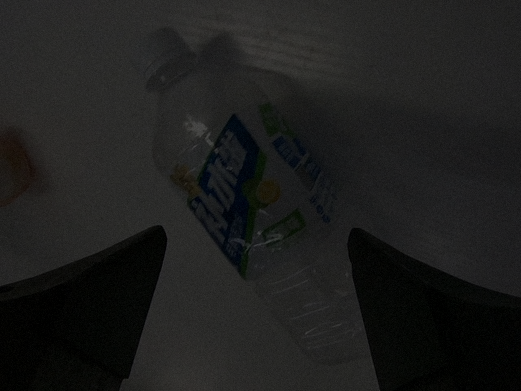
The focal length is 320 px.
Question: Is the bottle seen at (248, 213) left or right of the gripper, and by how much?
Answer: left 0.3 cm

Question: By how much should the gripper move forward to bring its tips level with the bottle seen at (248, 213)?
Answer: 0.9 cm

